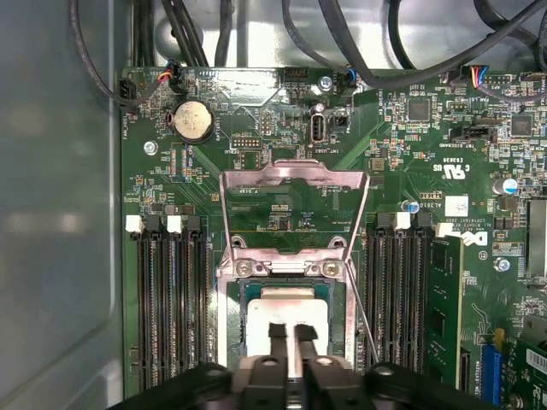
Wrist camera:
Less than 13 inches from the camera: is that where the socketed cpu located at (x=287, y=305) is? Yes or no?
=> yes
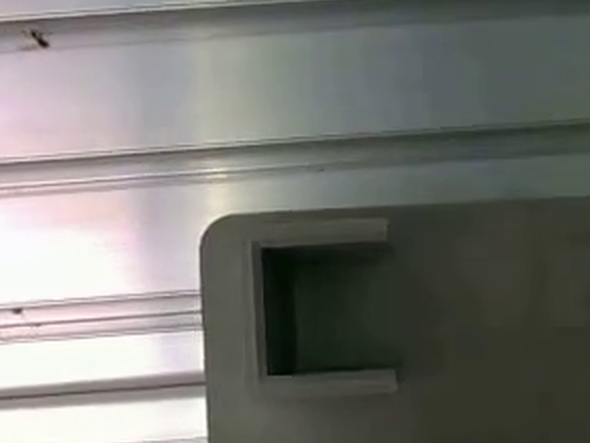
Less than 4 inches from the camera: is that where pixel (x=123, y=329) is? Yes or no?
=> no
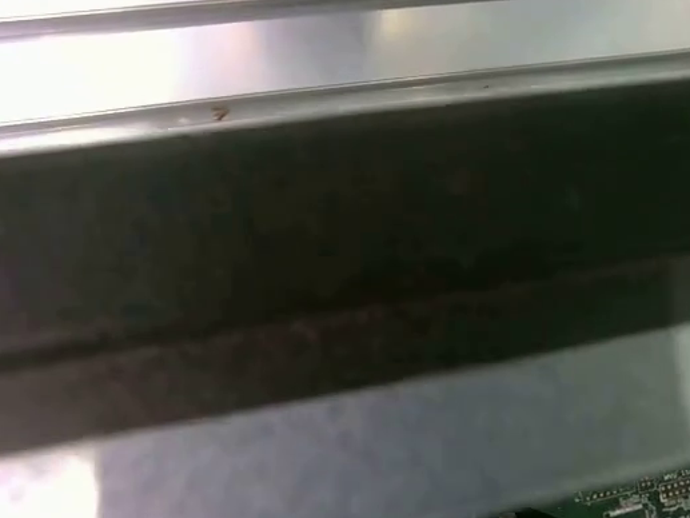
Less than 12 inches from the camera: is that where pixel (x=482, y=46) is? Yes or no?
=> yes
